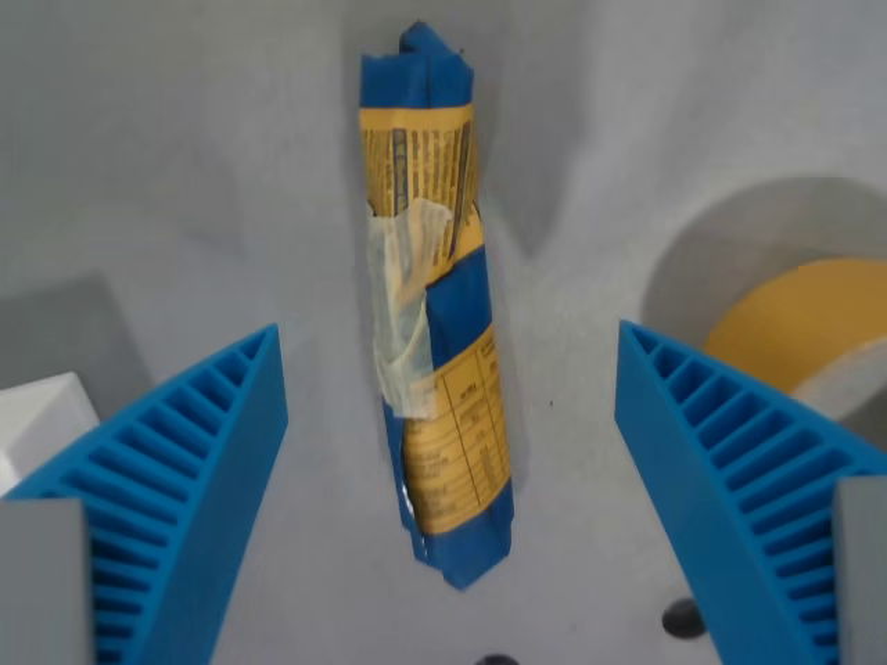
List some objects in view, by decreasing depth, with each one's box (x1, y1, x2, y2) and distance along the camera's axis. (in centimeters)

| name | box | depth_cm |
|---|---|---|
| yellow tape roll | [704, 259, 887, 393] | 22.4 |
| blue and yellow wrapped package | [360, 24, 514, 589] | 22.2 |

